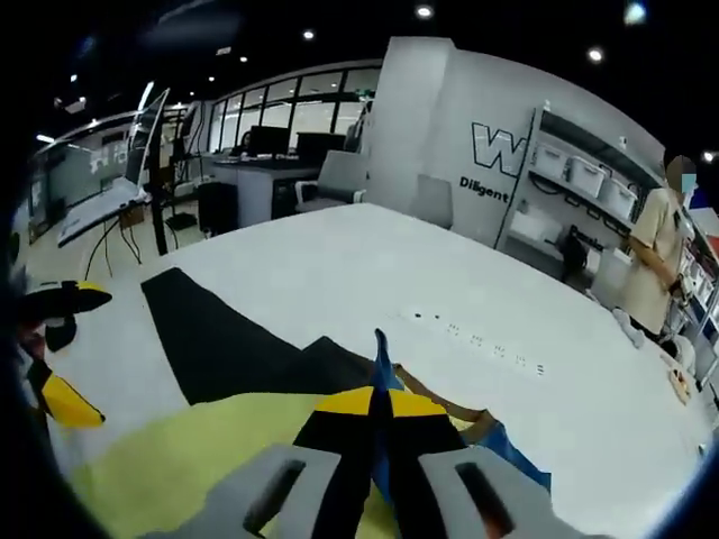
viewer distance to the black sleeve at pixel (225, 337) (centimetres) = 24
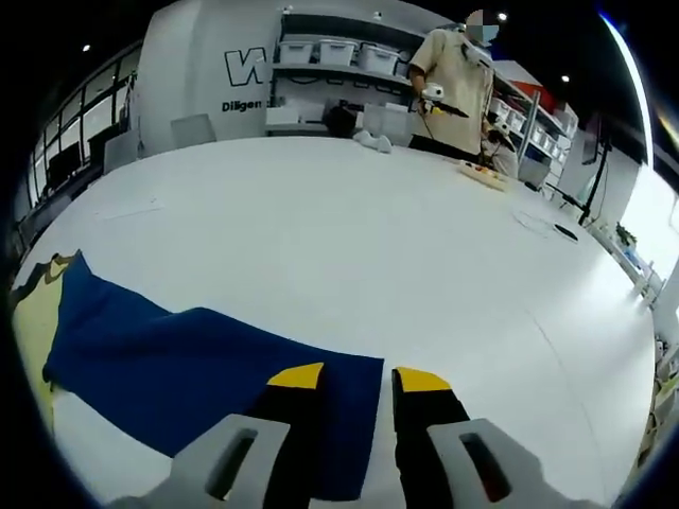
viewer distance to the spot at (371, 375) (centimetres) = 12
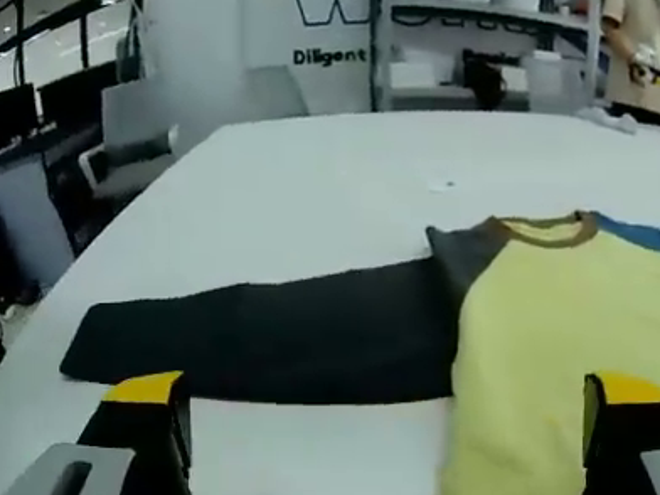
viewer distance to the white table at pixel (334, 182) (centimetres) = 50
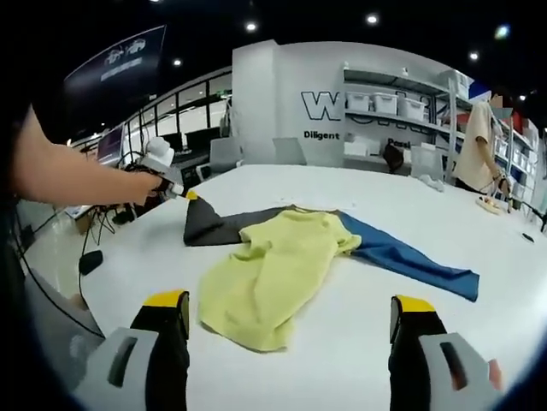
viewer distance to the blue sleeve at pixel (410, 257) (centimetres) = 28
